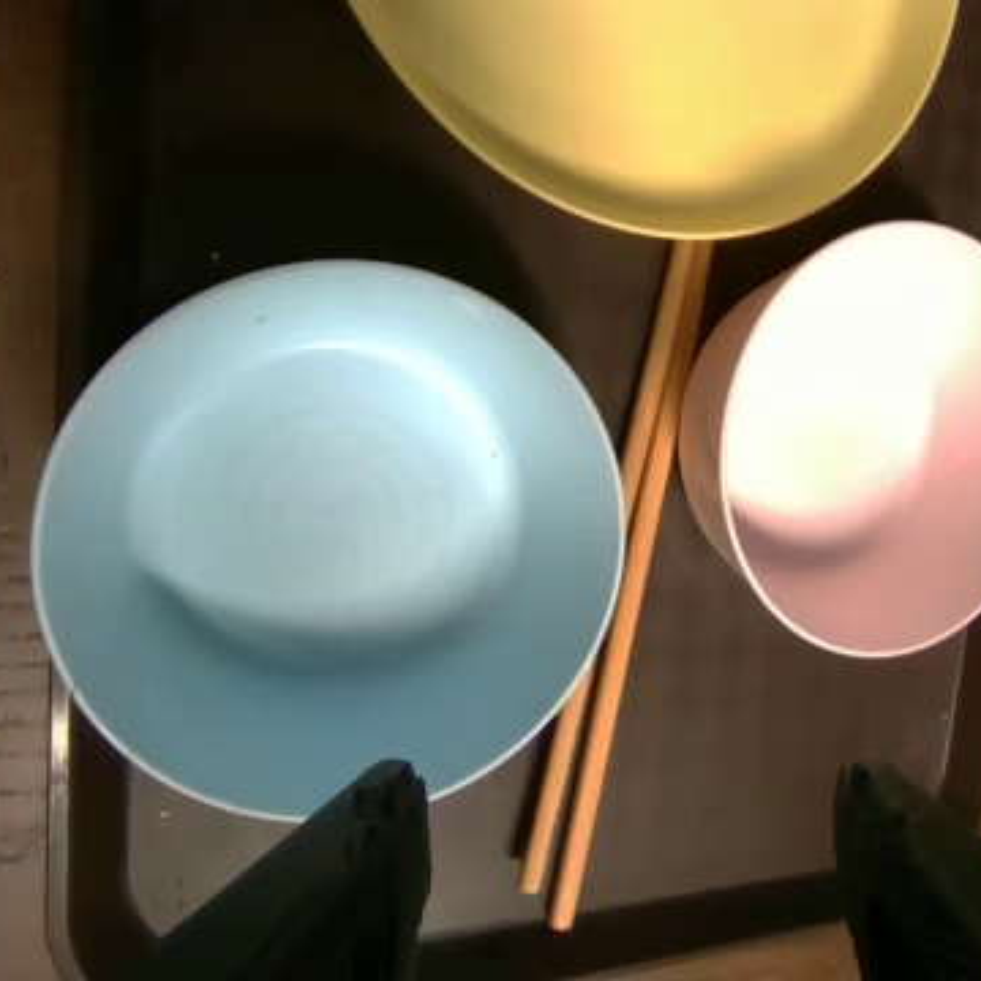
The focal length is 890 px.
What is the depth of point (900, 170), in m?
0.286
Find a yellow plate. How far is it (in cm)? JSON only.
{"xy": [688, 118], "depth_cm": 24.3}
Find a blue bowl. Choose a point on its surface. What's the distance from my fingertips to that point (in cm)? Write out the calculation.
Where the fingertips would meet: at (617, 806), depth ~ 9.5 cm
Blue bowl: at (331, 530), depth ~ 22.6 cm
Forward = object depth - fingertip depth = 22.6 - 9.5 = 13.1 cm
Right of the fingertips ~ -7.4 cm
Down from the fingertips ~ -2.4 cm
Total distance = sqrt(forward**2 + right**2 + down**2) = sqrt(13.1**2 + (-7.4)**2 + (-2.4)**2) = 15.2 cm
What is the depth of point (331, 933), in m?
0.068
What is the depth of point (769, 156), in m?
0.246
